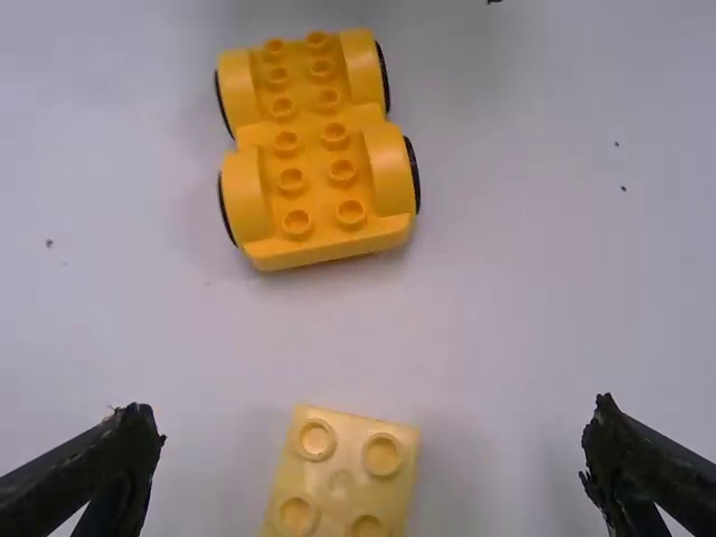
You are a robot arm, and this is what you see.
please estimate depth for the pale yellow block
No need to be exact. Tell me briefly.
About 4 inches from the camera.
